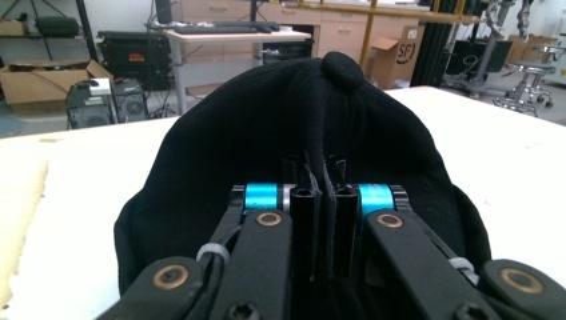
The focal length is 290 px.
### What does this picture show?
A robot gripper is pinching a piece of black fabric, which looks like a cap or hat, over a white table in a workshop or lab.

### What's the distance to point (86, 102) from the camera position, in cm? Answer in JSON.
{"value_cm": 130.6}

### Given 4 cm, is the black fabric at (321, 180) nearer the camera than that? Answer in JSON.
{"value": false}

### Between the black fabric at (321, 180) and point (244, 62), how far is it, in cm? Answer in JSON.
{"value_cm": 203.7}

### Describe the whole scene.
In the foreground, a black gripper with bright blue parts holds a dark fabric item above a white tabletop. Behind it is a cluttered lab or workshop with cardboard boxes, a small desk, drawers and metal stools.

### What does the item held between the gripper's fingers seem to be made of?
It seems to be made of soft fabric.

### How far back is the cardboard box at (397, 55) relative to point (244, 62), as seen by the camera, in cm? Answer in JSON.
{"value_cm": 85.8}

